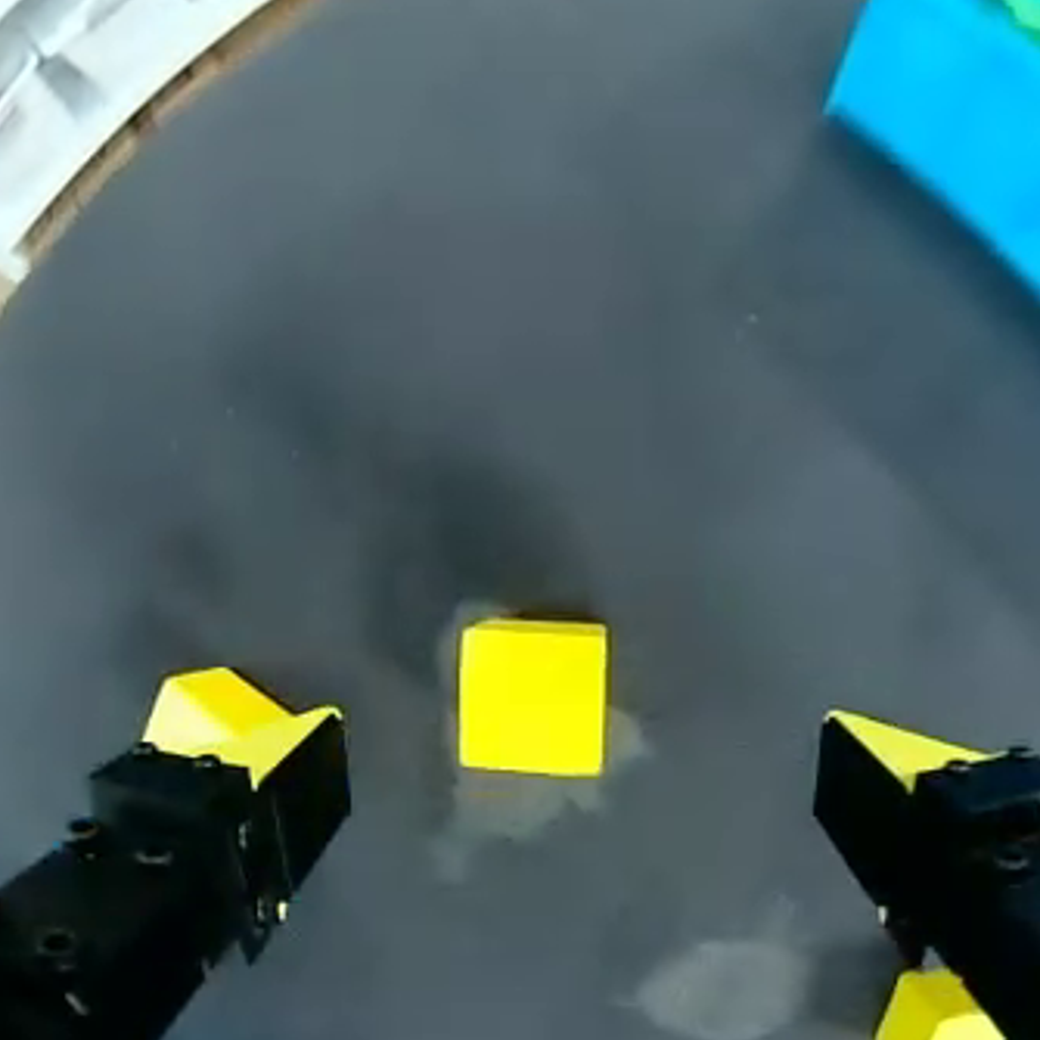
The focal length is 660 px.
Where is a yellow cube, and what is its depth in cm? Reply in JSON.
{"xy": [532, 672], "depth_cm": 13.0}
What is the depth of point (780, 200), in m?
0.179
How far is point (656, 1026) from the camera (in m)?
0.141
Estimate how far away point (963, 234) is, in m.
0.176
